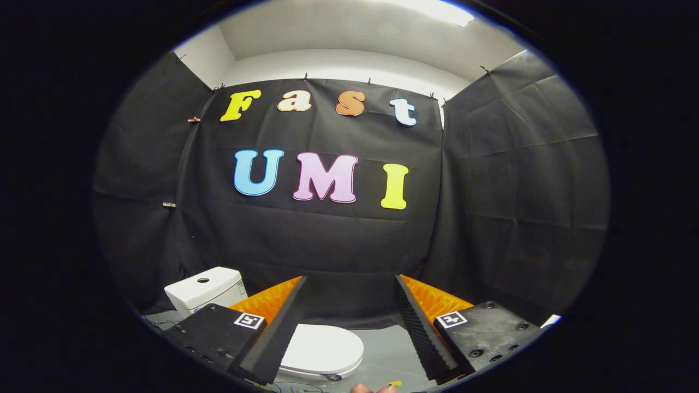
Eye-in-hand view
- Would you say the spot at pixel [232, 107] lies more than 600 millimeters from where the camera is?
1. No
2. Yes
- 2. Yes
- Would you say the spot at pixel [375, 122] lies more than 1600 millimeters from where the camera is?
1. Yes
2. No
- 2. No
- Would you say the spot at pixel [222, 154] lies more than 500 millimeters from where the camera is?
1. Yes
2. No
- 1. Yes
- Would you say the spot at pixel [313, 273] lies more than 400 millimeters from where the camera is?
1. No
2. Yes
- 2. Yes
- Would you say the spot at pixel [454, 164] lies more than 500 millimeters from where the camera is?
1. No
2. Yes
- 2. Yes
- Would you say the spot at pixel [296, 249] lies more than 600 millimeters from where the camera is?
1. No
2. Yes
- 2. Yes
